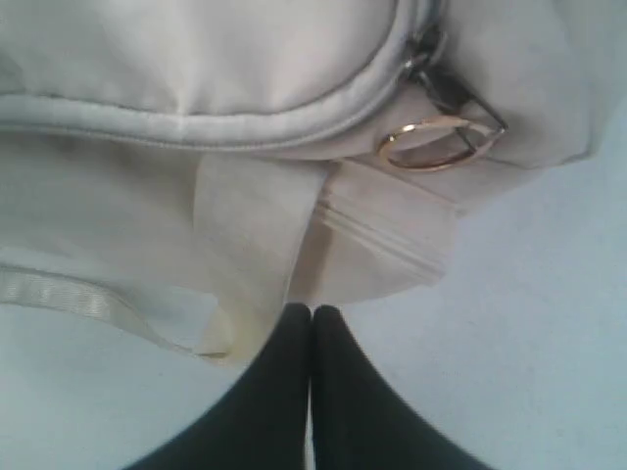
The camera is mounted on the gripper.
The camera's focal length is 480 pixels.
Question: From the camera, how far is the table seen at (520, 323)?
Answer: 28.7 centimetres.

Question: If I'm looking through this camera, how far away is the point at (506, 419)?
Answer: 29.4 centimetres.

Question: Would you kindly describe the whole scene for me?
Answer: A pale fabric item, possibly a bag, fills the upper part of the view, with a curved piped edge, some flat straps and a metallic ring at the upper right. It rests on a plain, pale bluish surface. Two dark, pointed gripper tips reach in from the bottom edge.

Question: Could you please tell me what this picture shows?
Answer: It shows a close-up of a pale fabric item with straps and a zip that has a ring-shaped pull, lying on a pale surface with dark gripper tips at the bottom edge.

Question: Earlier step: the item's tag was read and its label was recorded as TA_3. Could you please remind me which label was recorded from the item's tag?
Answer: The recorded label was TA_3.

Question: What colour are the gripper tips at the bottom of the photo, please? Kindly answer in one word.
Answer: Black

